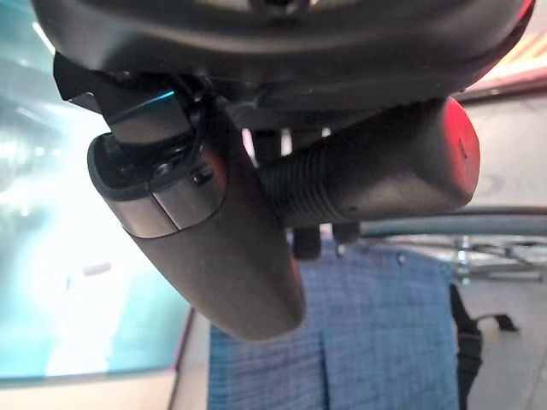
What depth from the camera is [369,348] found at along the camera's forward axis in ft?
0.80

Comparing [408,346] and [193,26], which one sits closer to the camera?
[193,26]

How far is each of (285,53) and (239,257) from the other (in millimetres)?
46

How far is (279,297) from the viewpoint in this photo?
80mm

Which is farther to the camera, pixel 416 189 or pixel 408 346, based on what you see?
pixel 408 346

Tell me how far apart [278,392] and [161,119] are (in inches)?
7.48

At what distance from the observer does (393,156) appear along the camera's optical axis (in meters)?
0.06

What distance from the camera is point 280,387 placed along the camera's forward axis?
0.18 metres

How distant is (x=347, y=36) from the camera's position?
0.130 ft

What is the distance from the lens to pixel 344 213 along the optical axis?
0.07 metres

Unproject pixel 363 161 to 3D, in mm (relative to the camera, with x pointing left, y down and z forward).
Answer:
(-23, -13, 64)

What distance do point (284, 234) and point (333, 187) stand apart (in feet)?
0.07

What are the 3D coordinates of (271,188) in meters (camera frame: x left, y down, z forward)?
(0.000, -0.008, 0.080)

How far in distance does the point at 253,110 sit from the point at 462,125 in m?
0.05

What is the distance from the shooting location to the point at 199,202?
5.5 centimetres

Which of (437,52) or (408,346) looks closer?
(437,52)

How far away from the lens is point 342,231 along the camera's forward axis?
0.14 m

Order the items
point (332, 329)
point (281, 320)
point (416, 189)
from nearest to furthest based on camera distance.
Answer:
point (416, 189)
point (281, 320)
point (332, 329)

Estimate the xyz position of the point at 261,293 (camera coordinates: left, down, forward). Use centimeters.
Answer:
(0.3, 2.3, 7.6)

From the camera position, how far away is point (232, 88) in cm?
5.5

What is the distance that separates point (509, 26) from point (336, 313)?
8.63 inches

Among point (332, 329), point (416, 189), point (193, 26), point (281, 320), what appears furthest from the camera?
point (332, 329)

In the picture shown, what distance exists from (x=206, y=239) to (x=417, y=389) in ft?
1.09
